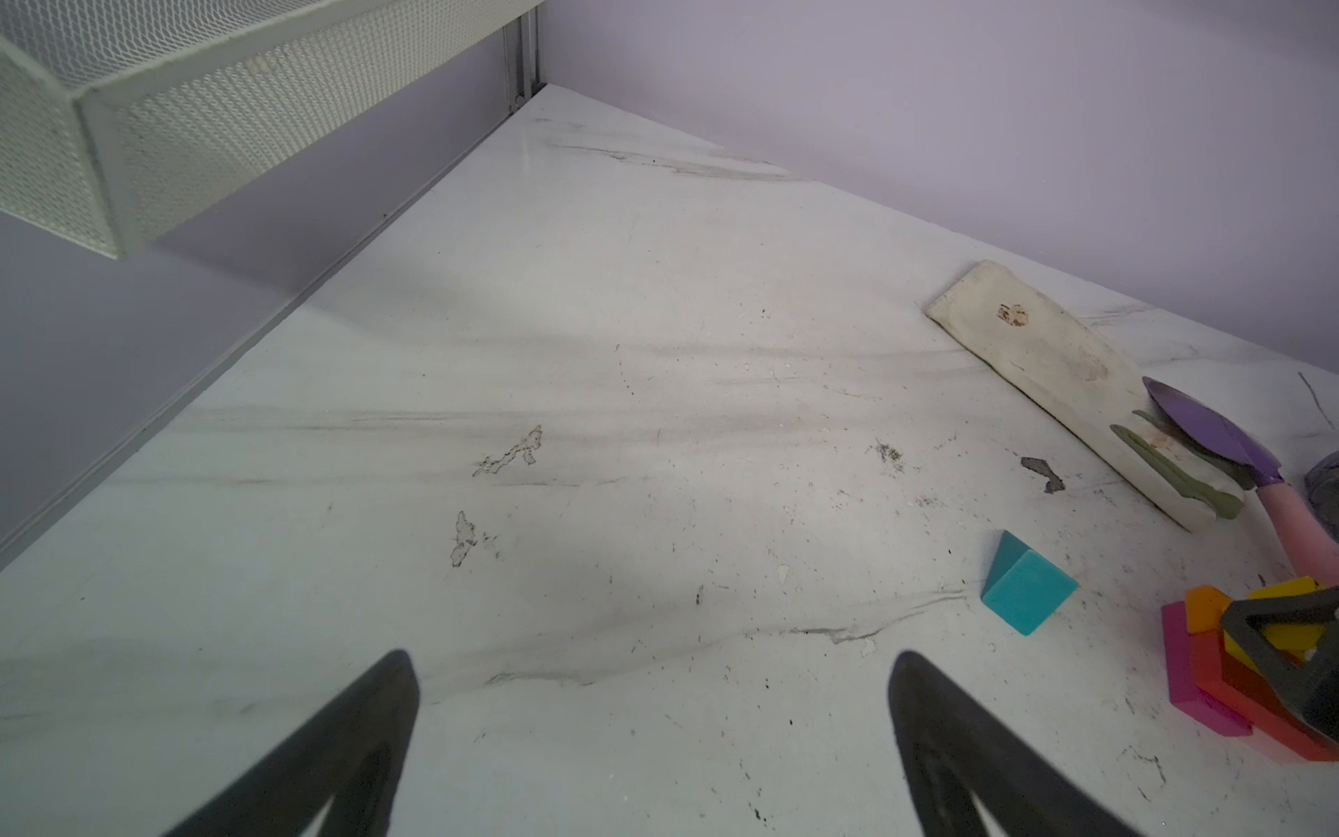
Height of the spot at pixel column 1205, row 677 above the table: 20 mm
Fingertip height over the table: 151 mm
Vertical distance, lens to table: 256 mm
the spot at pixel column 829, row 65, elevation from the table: 88 mm
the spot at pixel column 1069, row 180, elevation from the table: 68 mm
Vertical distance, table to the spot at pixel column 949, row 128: 75 mm
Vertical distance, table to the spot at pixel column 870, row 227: 0 mm
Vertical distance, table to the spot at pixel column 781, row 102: 49 mm
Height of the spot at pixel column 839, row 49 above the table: 102 mm
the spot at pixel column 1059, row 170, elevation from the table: 73 mm
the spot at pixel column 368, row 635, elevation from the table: 0 mm
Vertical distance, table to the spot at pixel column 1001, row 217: 21 mm
